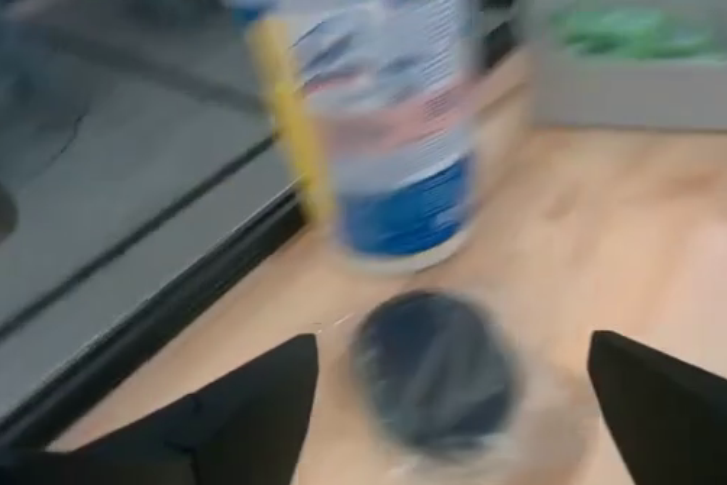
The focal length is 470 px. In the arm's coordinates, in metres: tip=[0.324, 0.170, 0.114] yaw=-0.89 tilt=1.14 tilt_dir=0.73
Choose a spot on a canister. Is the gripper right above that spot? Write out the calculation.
Canister: at (378, 132)
Going straight down, the gripper lands: below the image
Error right in the image ≈ -0.030 m
Error up in the image ≈ 0.135 m
Image right, in the arm's axes = (cos(yaw), sin(yaw)) = (cos(-0.89), sin(-0.89)) = (0.629, -0.777)
Image up, in the arm's axes = (-sin(yaw), cos(yaw)) = (0.777, 0.629)
Move = error right × image right + error up × image up = -0.030 × (0.629, -0.777) + 0.135 × (0.777, 0.629) = (0.086, 0.108) m
Target = tip + move = (0.324, 0.170) + (0.086, 0.108) = (0.410, 0.278) m
Distance to move = √(0.086² + 0.108²) = 0.138 m
Lined up (within 0.02 m)? 0.138 ≥ 0.02, so no
